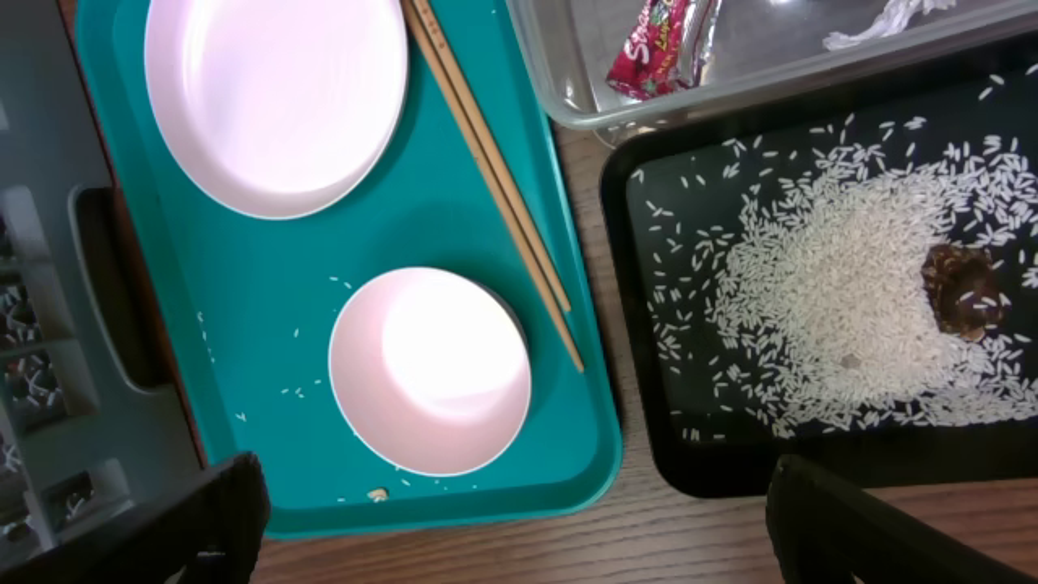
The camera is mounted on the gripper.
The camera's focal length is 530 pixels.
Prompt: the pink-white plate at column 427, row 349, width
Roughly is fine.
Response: I'd say 13 centimeters.

